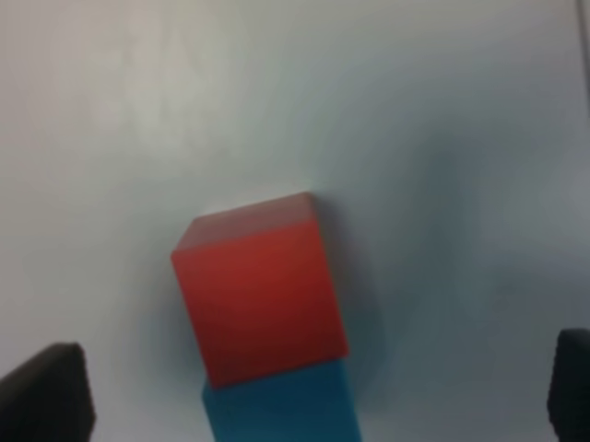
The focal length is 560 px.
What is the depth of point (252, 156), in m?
0.20
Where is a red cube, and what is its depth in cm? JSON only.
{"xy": [251, 264], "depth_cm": 16.1}
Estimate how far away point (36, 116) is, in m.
0.19
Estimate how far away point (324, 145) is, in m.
0.20
